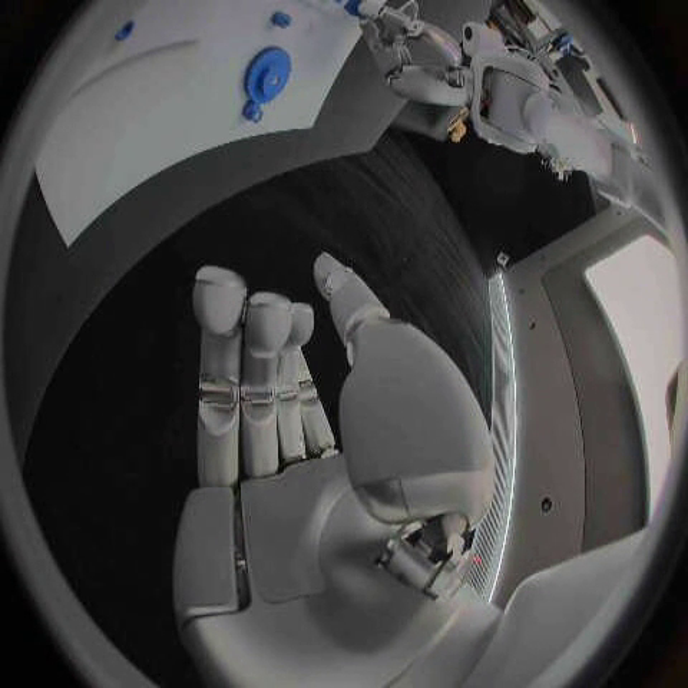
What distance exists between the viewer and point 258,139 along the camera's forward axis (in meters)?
0.205

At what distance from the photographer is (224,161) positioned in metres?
0.185

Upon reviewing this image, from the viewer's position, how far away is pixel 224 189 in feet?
0.742

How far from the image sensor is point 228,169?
0.670 ft

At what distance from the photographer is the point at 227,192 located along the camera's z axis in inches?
9.31

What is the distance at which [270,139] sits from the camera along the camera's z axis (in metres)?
0.222

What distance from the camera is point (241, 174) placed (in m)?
0.233

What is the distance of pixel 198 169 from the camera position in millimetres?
160
